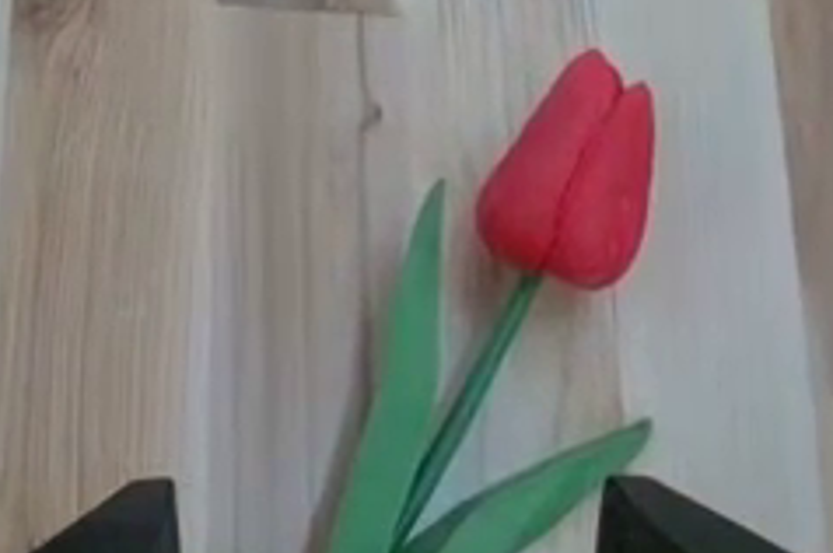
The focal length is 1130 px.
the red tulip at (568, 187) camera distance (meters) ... 0.216
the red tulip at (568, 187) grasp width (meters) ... 0.030
